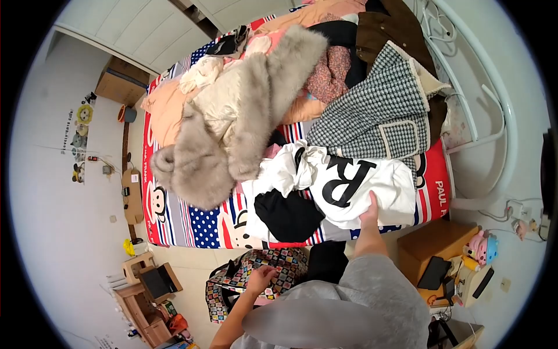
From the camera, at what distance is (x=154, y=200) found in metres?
1.058

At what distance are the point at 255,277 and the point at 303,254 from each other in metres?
0.716

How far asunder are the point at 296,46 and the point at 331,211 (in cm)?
62.3

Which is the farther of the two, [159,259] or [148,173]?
[159,259]

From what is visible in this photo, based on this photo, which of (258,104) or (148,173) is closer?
(258,104)

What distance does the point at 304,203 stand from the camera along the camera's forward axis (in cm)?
71.3

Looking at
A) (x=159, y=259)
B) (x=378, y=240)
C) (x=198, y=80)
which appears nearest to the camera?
(x=378, y=240)

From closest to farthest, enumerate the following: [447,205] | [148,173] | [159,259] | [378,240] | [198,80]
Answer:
[378,240], [447,205], [198,80], [148,173], [159,259]

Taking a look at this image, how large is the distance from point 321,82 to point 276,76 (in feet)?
0.567

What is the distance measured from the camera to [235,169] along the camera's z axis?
0.769 m

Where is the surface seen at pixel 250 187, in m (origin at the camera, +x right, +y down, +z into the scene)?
(-0.149, 0.060, 0.805)

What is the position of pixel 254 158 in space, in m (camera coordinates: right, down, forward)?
(-0.119, -0.066, 0.739)

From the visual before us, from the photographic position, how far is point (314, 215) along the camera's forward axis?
0.727m

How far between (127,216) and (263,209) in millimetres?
2514

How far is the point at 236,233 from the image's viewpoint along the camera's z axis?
0.849 m

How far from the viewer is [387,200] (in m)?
0.572

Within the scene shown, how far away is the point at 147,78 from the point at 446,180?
3.685 metres

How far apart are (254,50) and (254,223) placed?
81.1 centimetres

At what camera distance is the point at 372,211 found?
1.786 ft

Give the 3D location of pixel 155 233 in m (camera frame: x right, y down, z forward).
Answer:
(-0.978, 0.453, 1.052)

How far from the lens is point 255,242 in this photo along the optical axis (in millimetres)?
816

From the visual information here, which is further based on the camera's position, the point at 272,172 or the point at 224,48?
the point at 224,48

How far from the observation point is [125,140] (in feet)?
6.797
